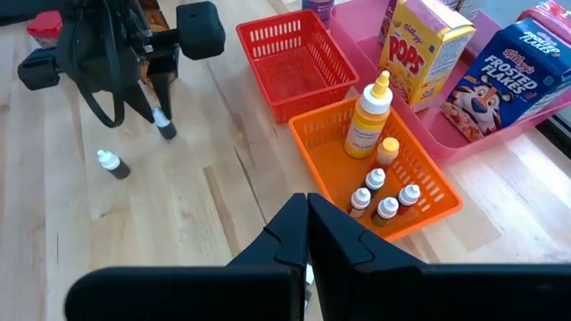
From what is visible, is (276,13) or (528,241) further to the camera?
(276,13)

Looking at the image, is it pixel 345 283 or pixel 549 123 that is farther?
pixel 549 123

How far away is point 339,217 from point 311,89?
1.115 feet

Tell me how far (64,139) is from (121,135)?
0.243 feet

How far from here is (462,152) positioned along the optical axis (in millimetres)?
293

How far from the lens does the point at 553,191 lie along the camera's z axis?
321 mm

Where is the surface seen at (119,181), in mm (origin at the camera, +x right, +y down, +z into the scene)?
(-194, 26, 340)

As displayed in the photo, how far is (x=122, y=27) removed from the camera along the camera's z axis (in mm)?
224

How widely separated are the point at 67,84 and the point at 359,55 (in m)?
0.414

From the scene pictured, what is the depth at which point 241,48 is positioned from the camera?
0.450 metres

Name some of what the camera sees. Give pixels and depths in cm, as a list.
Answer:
- yellow squeeze bottle (366,118): 28.2 cm

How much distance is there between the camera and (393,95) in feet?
1.029

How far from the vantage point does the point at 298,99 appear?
324 millimetres

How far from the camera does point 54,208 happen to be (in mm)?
324

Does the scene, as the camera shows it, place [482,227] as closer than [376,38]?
Yes

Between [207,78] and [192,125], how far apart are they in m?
0.083

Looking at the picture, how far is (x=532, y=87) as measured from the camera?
26.6 cm

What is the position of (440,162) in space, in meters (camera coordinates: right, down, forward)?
(0.168, 0.003, 0.307)
